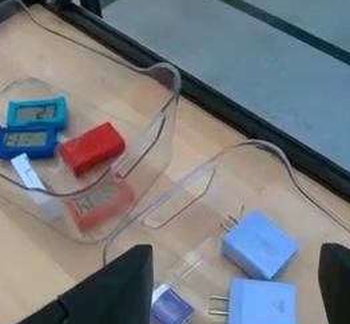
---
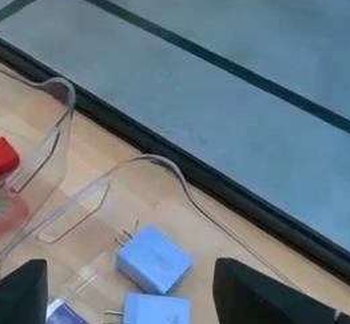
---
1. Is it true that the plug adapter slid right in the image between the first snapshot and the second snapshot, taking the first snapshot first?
no
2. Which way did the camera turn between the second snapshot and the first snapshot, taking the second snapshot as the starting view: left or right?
left
